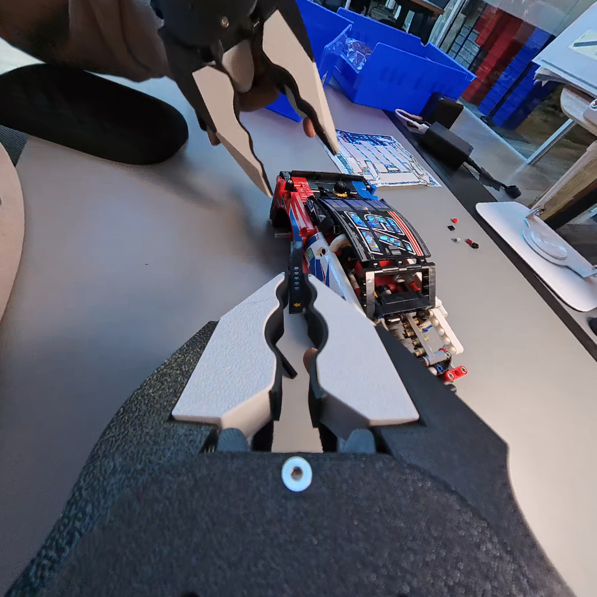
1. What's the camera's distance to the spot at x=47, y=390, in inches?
Approximately 5.9 in.
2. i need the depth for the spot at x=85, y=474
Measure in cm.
Its depth is about 13.4 cm.
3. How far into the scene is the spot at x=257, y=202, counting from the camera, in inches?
It's 11.4 in away.
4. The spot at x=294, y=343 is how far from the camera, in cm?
It's 20.9 cm away.
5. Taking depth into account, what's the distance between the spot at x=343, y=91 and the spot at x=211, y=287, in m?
approx 0.621 m
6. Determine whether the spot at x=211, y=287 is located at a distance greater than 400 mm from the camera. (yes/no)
No.
